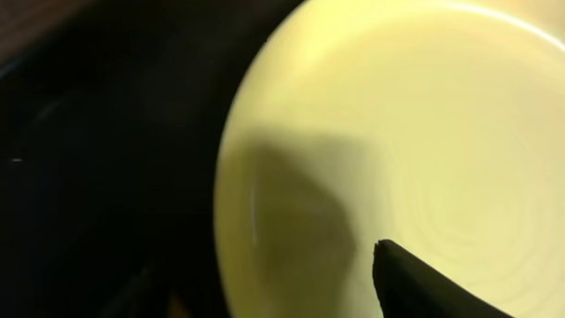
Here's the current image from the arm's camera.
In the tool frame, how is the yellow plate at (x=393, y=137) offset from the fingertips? Right 4.8 cm; up 2.7 cm; forward 3.3 cm.
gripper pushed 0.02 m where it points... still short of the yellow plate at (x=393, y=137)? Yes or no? Yes.
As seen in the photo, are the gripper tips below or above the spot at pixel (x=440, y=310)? Above.
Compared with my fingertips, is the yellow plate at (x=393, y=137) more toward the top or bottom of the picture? Top.
